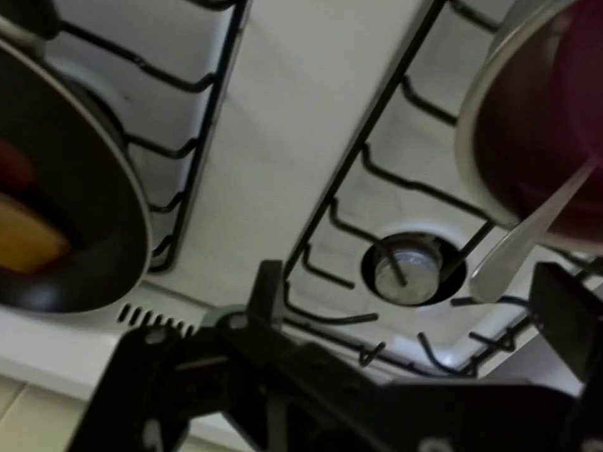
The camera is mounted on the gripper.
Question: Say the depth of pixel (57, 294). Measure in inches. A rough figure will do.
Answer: 17 in.

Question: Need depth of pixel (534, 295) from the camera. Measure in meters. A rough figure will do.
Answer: 0.15 m.

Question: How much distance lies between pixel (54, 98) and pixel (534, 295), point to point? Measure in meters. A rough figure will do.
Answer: 0.32 m.

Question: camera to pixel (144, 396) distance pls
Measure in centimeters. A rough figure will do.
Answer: 9 cm.

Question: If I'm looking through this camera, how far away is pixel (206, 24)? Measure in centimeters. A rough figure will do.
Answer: 32 cm.

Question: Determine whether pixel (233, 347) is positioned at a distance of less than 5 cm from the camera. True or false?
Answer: False.

